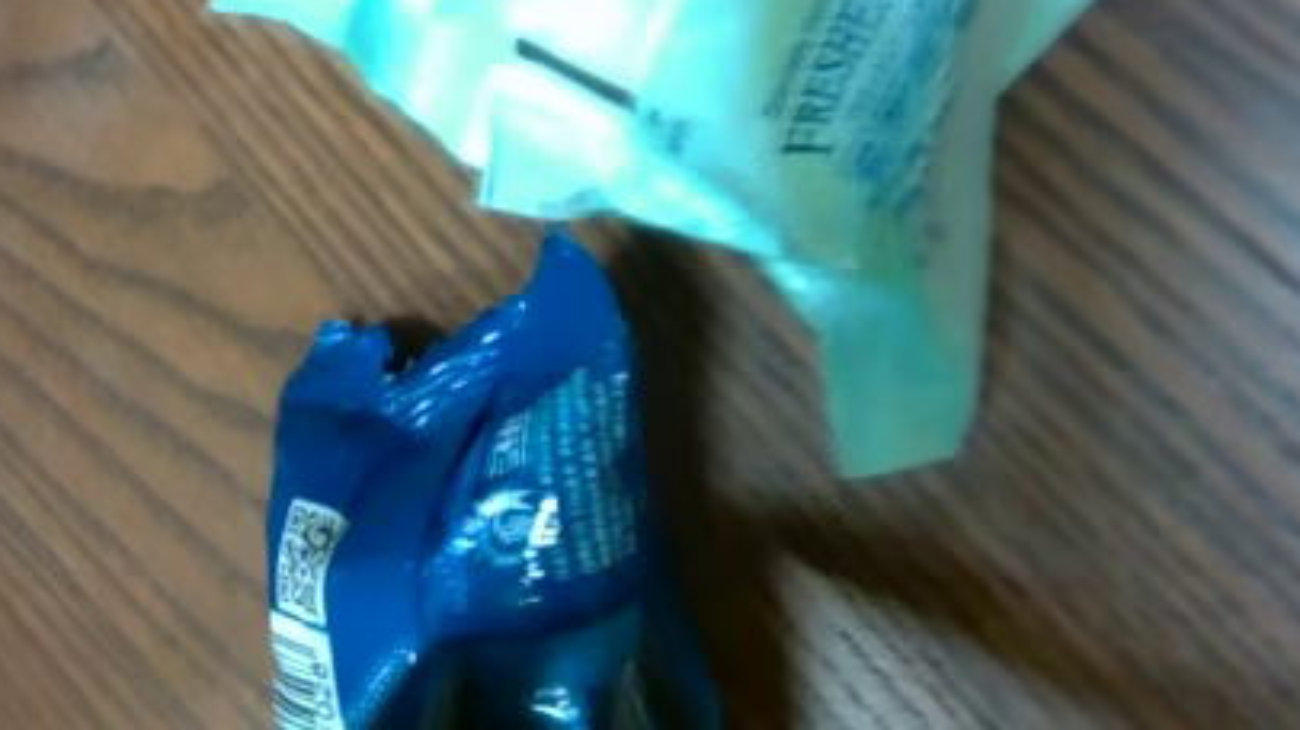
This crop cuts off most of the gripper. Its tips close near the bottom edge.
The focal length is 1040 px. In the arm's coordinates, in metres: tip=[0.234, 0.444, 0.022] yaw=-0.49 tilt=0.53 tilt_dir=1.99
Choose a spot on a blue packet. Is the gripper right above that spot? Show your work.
Blue packet: at (462, 539)
Spot straight below the gripper: (532, 709)
Offset right in the image ≈ -0.004 m
Offset up in the image ≈ 0.017 m
Image right, in the arm's axes = (cos(yaw), sin(yaw)) = (cos(-0.49), sin(-0.49)) = (0.882, -0.471)
Image up, in the arm's axes = (-sin(yaw), cos(yaw)) = (0.471, 0.882)
Move = offset right × image right + offset up × image up = -0.004 × (0.882, -0.471) + 0.017 × (0.471, 0.882) = (0.004, 0.017) m
Goal = tip + move = (0.234, 0.444) + (0.004, 0.017) = (0.238, 0.461) m
Length of the move = √(0.004² + 0.017²) = 0.017 m
Lined up (within 0.02 m)? 0.017 < 0.02, so yes
